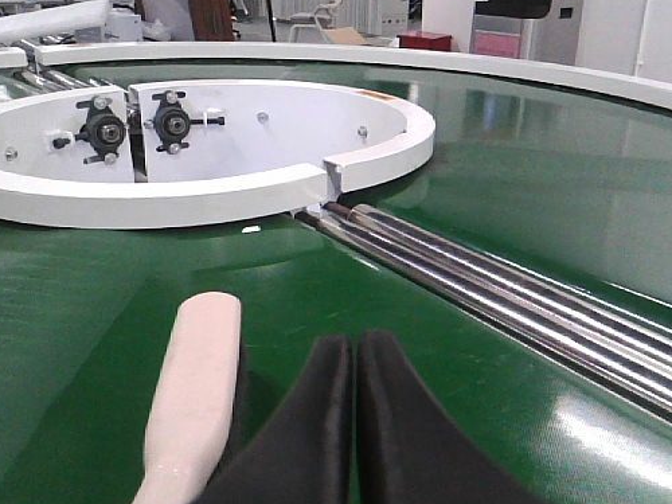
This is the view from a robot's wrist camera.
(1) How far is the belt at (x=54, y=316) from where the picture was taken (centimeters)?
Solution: About 49.0 centimeters
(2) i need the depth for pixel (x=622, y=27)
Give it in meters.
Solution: About 3.321 meters
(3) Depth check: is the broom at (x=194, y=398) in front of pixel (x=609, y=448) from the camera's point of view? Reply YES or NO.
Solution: YES
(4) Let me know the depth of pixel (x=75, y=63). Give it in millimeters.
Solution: About 1505 millimeters
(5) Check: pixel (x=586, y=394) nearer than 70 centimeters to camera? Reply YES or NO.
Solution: YES
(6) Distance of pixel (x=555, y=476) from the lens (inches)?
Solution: About 13.7 inches
